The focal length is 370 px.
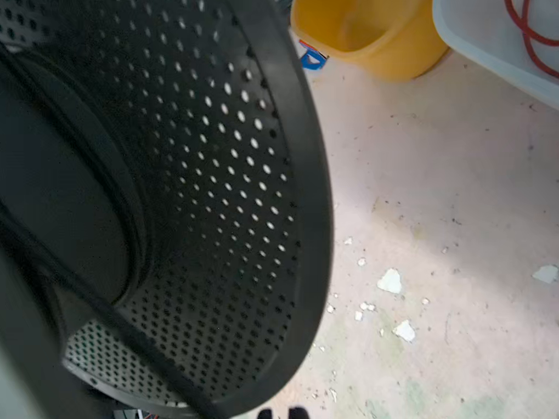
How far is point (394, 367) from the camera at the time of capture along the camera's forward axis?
10.33 inches

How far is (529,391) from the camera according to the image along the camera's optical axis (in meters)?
0.201

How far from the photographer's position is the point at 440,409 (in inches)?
9.15

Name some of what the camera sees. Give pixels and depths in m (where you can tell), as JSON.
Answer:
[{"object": "flange", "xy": [198, 128], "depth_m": 0.089}, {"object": "cable", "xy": [142, 344]}]

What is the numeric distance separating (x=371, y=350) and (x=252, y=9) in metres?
0.259

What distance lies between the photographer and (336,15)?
38.6cm

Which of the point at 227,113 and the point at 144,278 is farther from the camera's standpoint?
the point at 144,278

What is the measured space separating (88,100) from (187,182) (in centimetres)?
3.3

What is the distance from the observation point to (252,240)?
3.84 inches

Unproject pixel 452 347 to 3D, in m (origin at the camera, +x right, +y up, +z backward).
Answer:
(0.111, -0.083, -0.236)

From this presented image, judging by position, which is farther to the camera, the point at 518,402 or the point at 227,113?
the point at 518,402

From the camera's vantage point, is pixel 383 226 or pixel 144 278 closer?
pixel 144 278

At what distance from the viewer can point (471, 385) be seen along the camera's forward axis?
0.223 meters

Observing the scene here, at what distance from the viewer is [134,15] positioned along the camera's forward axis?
0.083m

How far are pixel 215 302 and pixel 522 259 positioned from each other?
0.194m

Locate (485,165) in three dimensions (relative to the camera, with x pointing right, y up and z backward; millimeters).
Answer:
(139, 27, -250)

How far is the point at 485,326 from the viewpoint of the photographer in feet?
0.738

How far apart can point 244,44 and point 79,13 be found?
1.76 inches
